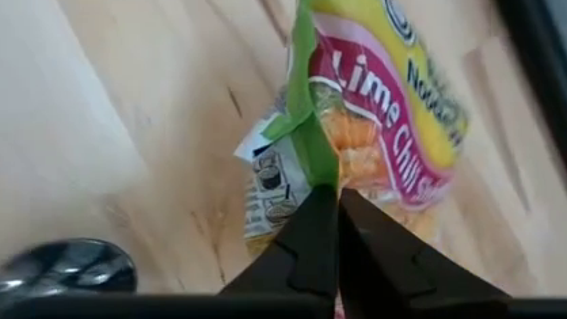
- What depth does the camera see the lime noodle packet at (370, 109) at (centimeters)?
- About 12 cm from the camera.
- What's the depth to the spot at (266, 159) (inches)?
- Roughly 5 in from the viewpoint.
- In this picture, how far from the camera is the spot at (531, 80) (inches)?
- 11 in, roughly.
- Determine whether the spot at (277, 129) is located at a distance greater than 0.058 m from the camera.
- yes
